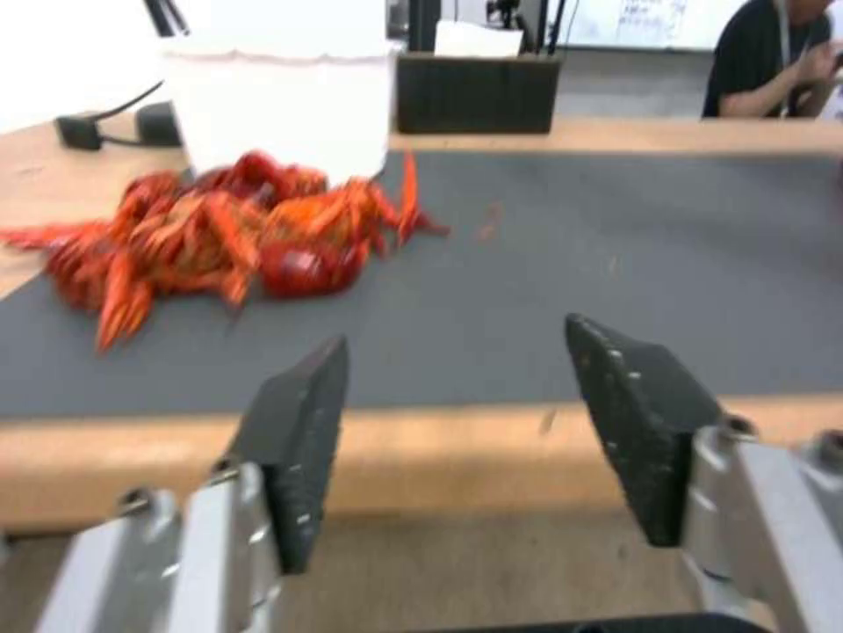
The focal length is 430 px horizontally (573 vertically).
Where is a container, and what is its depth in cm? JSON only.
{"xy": [299, 102], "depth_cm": 32.6}
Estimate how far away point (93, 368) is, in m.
0.190
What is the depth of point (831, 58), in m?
1.537
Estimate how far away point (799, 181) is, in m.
0.449
